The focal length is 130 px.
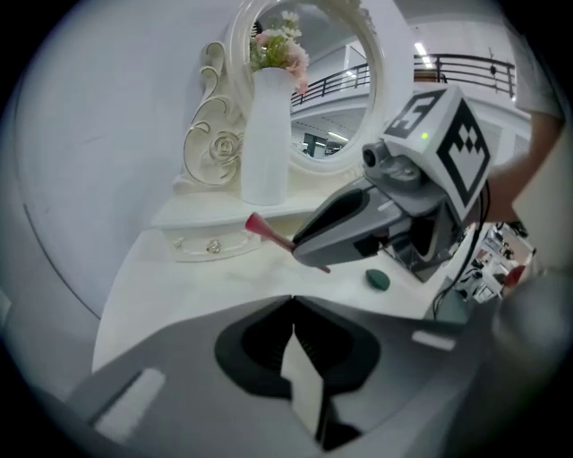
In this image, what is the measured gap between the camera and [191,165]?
0.226 m

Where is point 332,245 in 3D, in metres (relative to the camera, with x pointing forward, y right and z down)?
(0.106, 0.035, 0.014)

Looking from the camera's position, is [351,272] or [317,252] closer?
[317,252]

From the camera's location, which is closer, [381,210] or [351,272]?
[381,210]

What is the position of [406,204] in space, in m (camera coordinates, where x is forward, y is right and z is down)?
(0.077, 0.083, -0.017)

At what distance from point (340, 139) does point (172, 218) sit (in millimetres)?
4262

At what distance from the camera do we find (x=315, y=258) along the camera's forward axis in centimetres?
12.1

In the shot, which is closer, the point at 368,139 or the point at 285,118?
the point at 285,118

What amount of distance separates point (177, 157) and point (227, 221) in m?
0.190

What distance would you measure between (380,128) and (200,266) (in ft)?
2.239

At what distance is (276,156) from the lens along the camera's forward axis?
21.9cm

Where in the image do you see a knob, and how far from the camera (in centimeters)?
(213,246), 20.6 centimeters

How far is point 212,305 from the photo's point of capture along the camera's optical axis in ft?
0.523

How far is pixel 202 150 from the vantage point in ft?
0.731

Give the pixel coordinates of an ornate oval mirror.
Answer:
[312, 85]

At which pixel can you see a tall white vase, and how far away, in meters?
(266,144), 0.199 meters

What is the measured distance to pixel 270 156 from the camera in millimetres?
213

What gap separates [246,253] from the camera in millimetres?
259

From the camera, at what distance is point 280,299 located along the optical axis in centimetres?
9.9

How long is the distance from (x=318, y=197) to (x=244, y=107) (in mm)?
269
